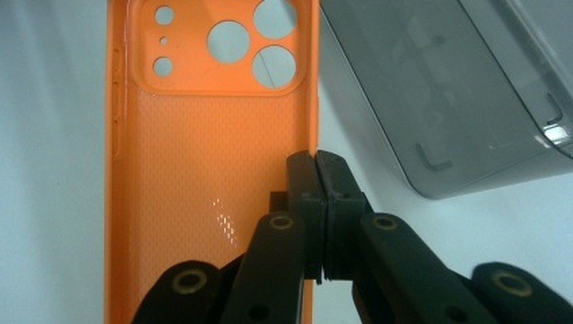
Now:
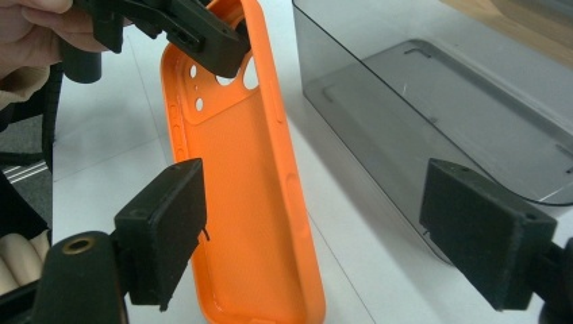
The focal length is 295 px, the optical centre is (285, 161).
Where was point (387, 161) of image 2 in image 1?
[392, 75]
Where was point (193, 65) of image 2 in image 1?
moved
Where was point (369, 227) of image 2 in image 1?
[349, 144]
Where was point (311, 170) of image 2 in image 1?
hidden
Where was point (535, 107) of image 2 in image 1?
[543, 48]
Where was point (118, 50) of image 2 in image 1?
moved
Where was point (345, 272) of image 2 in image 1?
hidden
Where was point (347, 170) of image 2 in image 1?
[338, 77]
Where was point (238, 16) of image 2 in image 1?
out of view
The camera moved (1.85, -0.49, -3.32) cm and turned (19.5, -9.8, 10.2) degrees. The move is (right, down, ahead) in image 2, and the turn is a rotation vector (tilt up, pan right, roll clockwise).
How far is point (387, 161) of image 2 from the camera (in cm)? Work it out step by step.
Match in image 1: (392, 75)
Lens distortion: small
Without the rotation = (392, 75) rotated by (-19.5, 9.8, -10.2) degrees = (437, 153)
Shift in x = 437 − 387 = 50 px
Pixels from centre = 437 − 285 = 152 px
Depth = (focal length × move right − pixels from centre × move ahead) / shift = (295 × 1.85 − 152 × (-3.32)) / 50 = (545.75 − (-504.64)) / 50 = 1050.39 / 50 = 21.0 cm
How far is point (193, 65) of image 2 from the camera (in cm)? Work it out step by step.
Match in image 1: it moved, so can't triangulate
Estimated depth ≈ 16.7 cm
